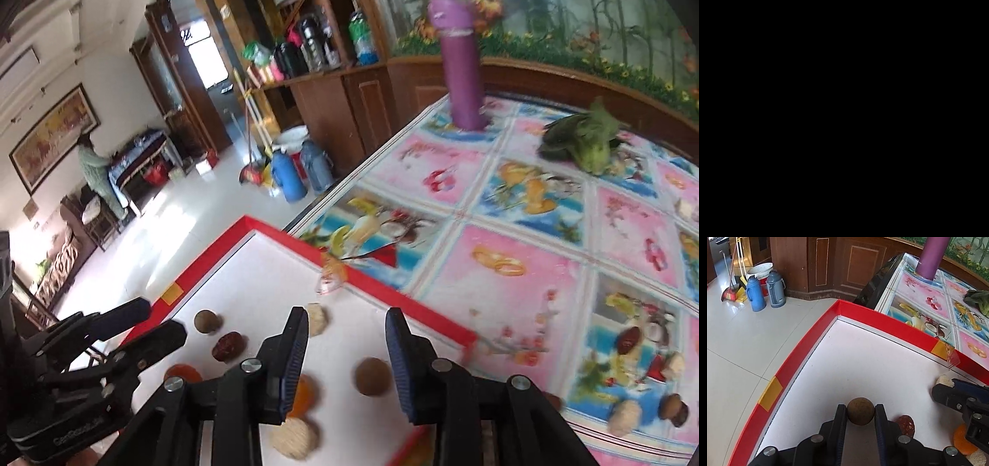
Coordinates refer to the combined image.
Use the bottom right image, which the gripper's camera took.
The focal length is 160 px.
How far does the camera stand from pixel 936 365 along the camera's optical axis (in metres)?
0.17

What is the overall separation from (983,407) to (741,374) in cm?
122.7

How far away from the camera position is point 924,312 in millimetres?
262

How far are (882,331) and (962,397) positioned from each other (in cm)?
11.6

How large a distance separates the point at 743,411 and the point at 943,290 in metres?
1.16

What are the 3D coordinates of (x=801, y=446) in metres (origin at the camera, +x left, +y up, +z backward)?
(0.024, -0.046, -0.065)

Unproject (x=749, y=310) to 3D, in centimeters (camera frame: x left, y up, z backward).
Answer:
(101.3, 44.6, -136.0)

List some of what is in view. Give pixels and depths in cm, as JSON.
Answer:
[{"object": "round brown fruit", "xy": [860, 412], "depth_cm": 10.7}, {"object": "red-rimmed tray", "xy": [800, 371], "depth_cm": 14.3}, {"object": "dark red date", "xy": [906, 425], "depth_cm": 10.8}]

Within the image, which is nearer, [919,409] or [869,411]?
[869,411]

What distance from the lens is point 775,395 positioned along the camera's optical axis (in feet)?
0.37

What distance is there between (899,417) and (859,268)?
1362mm

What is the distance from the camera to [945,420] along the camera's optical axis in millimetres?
128

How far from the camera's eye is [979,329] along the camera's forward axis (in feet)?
0.90

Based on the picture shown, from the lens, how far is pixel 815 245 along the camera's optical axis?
3.497ft

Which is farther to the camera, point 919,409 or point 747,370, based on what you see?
point 747,370

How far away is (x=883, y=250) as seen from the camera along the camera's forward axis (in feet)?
3.42

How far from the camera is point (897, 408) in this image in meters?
0.13

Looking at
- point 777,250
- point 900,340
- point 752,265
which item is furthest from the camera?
point 752,265
